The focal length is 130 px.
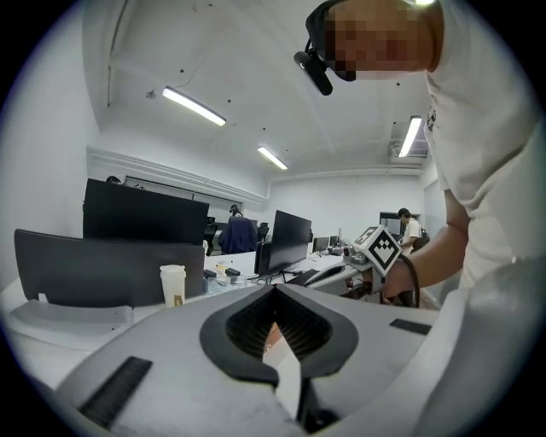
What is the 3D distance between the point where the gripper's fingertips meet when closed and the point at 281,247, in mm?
662

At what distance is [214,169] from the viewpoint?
3.40m

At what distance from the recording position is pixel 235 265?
104.3 centimetres

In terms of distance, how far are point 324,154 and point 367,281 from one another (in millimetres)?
4320

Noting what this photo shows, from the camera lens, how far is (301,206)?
4.27 meters

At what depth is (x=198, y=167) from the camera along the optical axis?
9.958 feet

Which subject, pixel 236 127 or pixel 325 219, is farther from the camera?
pixel 325 219

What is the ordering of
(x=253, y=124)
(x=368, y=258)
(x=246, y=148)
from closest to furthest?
(x=368, y=258), (x=253, y=124), (x=246, y=148)

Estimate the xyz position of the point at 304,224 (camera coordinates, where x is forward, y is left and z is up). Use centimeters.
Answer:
(103.5, -24.1, -6.0)

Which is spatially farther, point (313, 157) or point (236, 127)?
point (313, 157)

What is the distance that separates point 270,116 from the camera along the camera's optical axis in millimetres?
2472

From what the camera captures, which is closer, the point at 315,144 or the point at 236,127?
the point at 236,127

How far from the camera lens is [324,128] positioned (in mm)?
2504

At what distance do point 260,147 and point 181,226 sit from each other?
2850mm

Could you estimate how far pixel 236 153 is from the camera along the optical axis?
3.92 metres

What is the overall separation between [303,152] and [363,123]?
6.271 ft

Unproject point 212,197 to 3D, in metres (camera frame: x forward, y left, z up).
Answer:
(3.932, 2.054, 0.659)

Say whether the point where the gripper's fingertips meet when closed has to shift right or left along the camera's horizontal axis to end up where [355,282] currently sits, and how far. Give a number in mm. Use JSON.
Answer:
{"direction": "right", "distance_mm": 137}

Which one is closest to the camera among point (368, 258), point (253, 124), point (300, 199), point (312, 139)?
point (368, 258)

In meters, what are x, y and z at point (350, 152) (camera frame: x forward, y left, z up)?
(3.296, -2.271, 1.970)

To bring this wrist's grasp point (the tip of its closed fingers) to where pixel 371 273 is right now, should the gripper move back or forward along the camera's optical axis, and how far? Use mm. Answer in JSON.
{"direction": "forward", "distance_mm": 73}

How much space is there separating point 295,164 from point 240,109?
8.924ft

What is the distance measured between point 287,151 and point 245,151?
4.430ft

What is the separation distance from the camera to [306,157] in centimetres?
401.3

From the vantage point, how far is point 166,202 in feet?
1.70

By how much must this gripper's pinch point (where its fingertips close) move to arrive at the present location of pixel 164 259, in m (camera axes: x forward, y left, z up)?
(0.292, 0.445, -0.114)

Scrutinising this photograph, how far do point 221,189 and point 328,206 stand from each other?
327.9 centimetres
